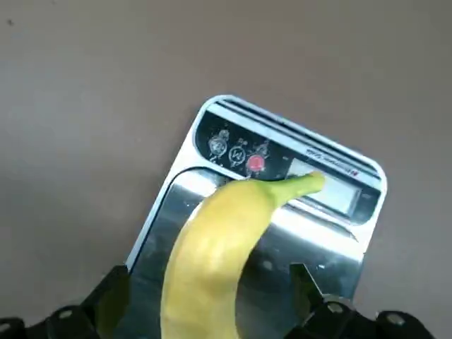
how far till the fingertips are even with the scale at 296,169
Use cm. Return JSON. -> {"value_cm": 5}
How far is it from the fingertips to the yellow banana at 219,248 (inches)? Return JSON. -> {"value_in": 1}
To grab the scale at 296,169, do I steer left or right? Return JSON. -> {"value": "right"}
